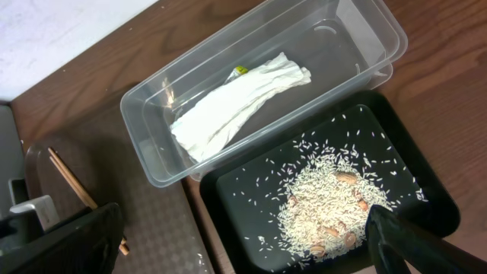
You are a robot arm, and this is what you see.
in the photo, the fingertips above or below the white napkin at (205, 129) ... below
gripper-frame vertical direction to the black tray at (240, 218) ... down
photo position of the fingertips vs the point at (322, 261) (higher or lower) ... higher
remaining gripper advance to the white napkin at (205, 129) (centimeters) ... 25.0
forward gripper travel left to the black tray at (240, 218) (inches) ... 8.3
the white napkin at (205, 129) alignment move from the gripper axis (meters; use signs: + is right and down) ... [-0.052, 0.065]
